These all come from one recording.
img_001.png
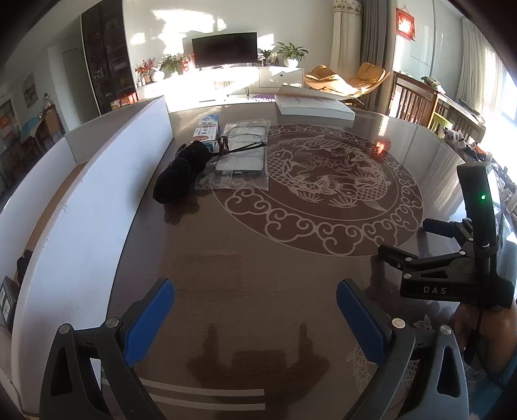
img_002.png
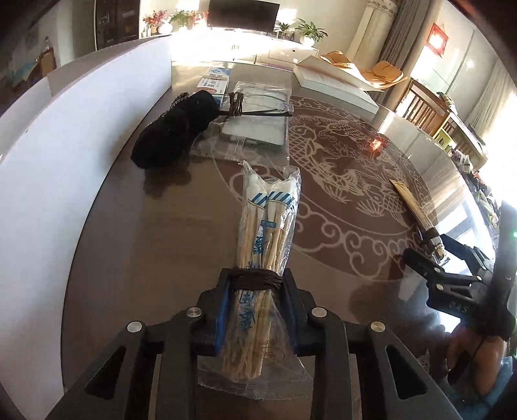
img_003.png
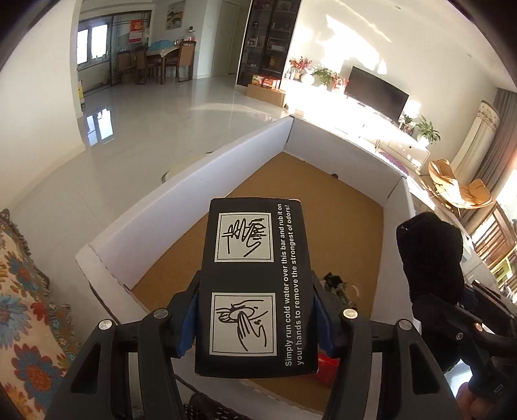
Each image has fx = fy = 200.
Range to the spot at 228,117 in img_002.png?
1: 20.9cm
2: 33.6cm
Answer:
1
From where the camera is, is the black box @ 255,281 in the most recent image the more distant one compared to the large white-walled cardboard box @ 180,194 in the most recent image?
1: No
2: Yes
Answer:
1
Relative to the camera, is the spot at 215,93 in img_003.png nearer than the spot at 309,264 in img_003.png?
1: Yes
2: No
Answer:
2
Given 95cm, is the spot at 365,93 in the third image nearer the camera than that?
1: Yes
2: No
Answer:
2
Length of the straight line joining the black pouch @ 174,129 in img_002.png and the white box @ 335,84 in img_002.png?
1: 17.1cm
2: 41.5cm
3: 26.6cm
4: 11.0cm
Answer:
2
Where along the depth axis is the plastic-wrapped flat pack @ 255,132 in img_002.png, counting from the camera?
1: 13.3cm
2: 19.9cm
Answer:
2
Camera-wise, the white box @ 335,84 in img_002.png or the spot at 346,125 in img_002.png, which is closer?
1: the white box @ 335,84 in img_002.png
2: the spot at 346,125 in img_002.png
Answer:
2
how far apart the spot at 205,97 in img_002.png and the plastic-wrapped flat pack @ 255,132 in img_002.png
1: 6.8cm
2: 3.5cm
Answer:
1
